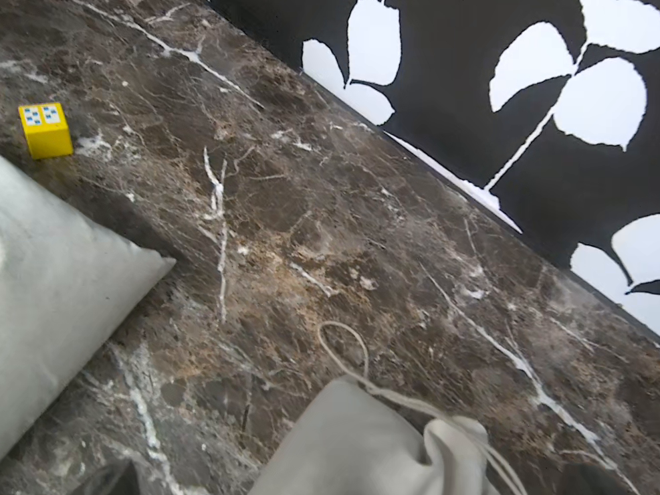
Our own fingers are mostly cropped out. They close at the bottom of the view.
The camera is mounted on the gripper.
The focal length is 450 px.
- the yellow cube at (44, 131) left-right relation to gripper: left
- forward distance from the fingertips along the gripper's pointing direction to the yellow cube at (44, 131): 279 mm
